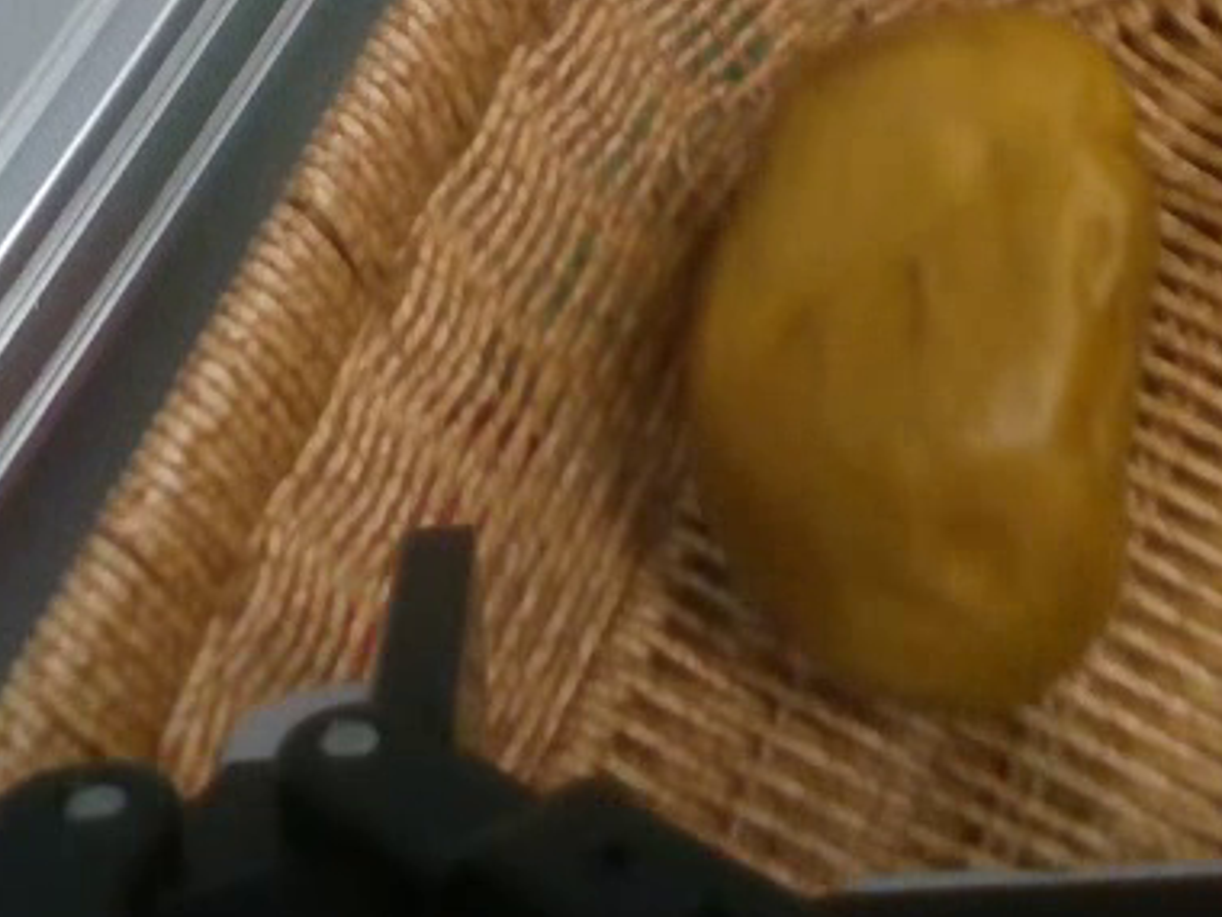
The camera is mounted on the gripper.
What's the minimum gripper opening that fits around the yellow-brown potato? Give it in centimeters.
6
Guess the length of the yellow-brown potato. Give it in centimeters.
9
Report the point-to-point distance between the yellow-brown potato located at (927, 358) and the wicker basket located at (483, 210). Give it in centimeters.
6
